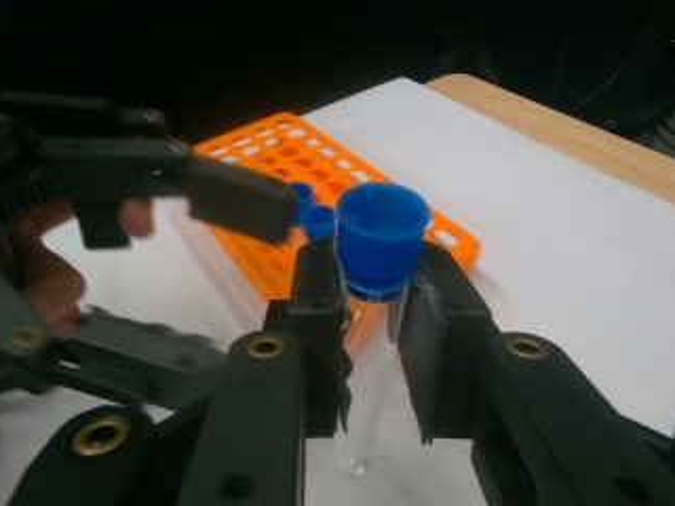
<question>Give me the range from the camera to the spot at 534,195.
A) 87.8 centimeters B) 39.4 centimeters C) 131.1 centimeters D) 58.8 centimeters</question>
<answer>B)</answer>
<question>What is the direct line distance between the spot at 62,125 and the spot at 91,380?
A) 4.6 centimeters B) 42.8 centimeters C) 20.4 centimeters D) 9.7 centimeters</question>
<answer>D)</answer>
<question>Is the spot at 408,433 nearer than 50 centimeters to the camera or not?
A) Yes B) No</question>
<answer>A)</answer>
